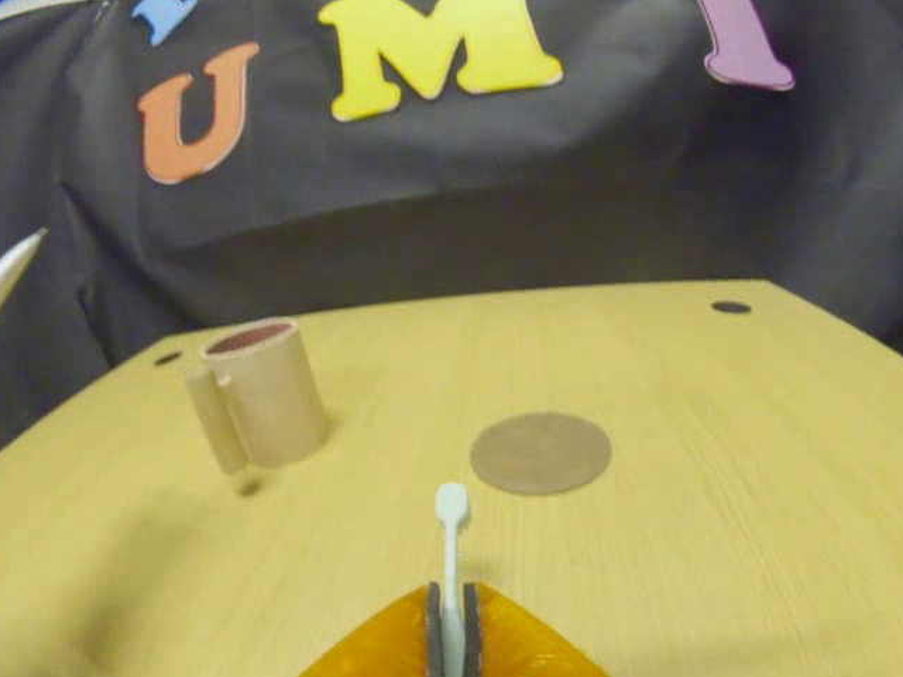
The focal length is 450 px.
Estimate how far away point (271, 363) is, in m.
0.289
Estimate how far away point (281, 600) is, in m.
0.199
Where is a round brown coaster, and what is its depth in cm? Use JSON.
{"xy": [542, 454], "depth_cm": 29.5}
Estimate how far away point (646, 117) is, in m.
0.472
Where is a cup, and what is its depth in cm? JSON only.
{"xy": [253, 391], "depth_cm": 28.7}
